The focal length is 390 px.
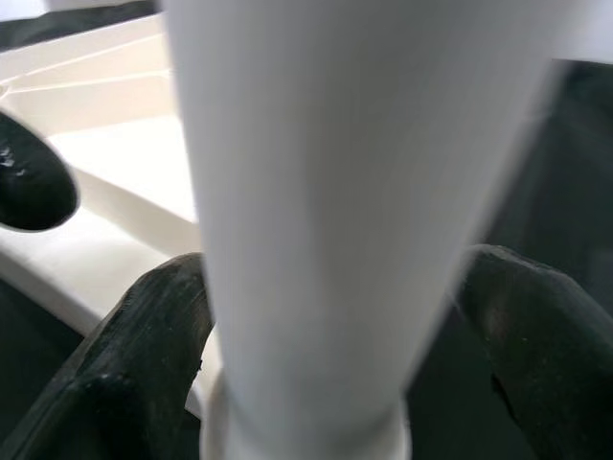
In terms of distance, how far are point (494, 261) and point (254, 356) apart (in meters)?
0.051

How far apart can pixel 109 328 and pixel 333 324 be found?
0.121ft

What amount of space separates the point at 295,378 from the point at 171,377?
2.1 cm

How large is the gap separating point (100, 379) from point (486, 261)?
0.241 feet

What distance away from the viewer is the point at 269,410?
7.1 cm

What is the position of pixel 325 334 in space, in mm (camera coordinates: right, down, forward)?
(3, 17, 61)

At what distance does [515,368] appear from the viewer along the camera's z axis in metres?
0.071

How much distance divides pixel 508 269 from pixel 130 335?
6.9 centimetres

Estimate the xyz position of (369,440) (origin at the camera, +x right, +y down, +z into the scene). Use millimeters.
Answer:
(12, 43, 77)

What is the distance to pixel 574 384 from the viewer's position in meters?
0.061

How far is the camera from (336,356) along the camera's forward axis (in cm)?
6.4

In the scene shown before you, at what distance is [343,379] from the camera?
6.7cm

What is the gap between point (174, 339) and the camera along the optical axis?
0.067m

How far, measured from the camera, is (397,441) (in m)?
0.093

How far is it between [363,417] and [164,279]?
0.046 meters

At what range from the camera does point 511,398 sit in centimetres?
7.4

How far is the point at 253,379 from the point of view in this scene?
0.071 m

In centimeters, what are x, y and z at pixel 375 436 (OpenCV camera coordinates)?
(1.4, 4.2, 7.8)
